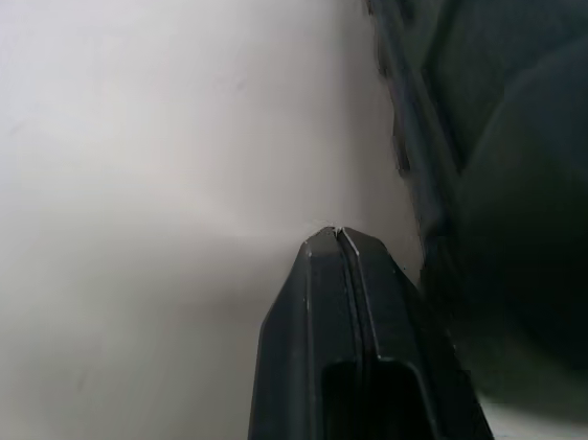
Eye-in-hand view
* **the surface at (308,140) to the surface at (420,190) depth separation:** 3.8 cm
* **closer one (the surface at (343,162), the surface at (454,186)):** the surface at (454,186)
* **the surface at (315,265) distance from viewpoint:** 6.9 cm
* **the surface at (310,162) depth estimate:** 11.4 cm
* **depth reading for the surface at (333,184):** 11.0 cm
